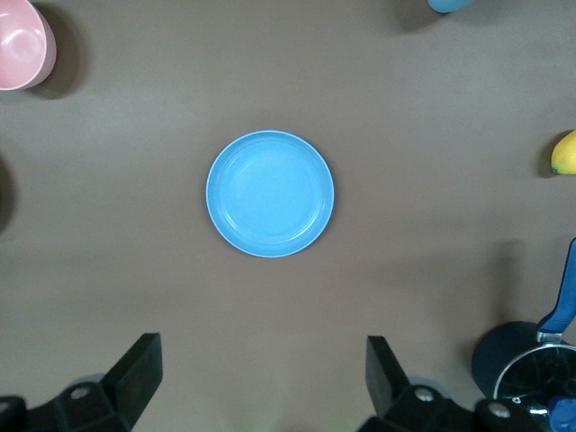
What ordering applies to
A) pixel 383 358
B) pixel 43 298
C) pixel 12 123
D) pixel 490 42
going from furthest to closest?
pixel 43 298
pixel 12 123
pixel 490 42
pixel 383 358

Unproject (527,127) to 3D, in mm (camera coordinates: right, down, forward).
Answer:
(373, -141, 541)

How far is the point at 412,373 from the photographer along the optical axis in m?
0.625

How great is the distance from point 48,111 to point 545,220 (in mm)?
825

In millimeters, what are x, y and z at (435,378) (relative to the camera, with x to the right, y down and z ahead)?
(262, 292, 626)

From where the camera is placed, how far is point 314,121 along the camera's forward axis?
0.545 metres

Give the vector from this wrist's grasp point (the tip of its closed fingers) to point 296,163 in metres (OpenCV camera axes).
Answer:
(0.021, -0.145, 0.387)

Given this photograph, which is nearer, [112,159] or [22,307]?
[112,159]

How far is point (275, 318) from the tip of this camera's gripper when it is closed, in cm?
45.9

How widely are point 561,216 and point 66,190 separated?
0.817 meters

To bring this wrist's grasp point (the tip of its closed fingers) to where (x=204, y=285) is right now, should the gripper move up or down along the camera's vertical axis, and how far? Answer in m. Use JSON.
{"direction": "down", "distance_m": 0.058}

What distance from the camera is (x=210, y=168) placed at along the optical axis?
561 mm

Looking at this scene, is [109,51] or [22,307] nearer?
[109,51]

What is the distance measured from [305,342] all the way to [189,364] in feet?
0.705

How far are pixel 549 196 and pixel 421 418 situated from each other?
612 millimetres

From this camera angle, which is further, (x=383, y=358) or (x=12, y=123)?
(x=12, y=123)

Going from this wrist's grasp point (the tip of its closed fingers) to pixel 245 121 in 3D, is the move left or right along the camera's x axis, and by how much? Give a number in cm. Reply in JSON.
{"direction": "left", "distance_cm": 6.0}

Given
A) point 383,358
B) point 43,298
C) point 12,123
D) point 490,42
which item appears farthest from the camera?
point 43,298

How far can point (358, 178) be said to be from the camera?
56.0 cm

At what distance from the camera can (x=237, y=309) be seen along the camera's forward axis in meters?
0.606

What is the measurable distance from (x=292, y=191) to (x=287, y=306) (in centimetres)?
20.1

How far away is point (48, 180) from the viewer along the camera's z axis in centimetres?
56.8

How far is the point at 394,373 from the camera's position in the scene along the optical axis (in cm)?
11.7

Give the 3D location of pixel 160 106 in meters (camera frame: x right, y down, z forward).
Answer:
(-0.203, -0.174, 0.544)

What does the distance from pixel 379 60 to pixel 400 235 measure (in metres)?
0.277

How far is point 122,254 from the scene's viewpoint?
1.937ft

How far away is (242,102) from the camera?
54.1 cm
